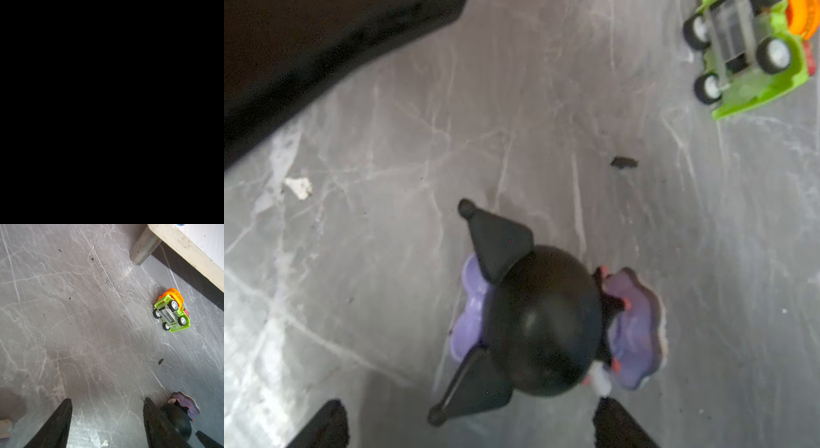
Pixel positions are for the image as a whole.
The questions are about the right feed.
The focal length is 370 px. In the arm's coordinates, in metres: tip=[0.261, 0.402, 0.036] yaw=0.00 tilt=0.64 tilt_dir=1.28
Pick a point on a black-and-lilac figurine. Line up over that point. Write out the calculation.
Black-and-lilac figurine: pixel (538, 321)
Going straight down, the gripper lands at: (461, 408)
Gap right in the image: about 0.017 m
Gap up in the image: about 0.023 m
Image right, in the arm's axes = (cos(yaw), sin(yaw)) = (cos(0.00), sin(0.00)) = (1.000, 0.000)
Image up, in the arm's axes = (-sin(yaw), cos(yaw)) = (0.000, 1.000)
Move = gap right * image right + gap up * image up = 0.017 * (1.000, 0.000) + 0.023 * (0.000, 1.000) = (0.017, 0.023) m
New position = tip + move = (0.261, 0.402) + (0.017, 0.023) = (0.278, 0.425) m
Distance to move = sqrt(0.017^2 + 0.023^2) = 0.029 m
Already lined up (within 0.02 m)? 0.029 >= 0.02, so no
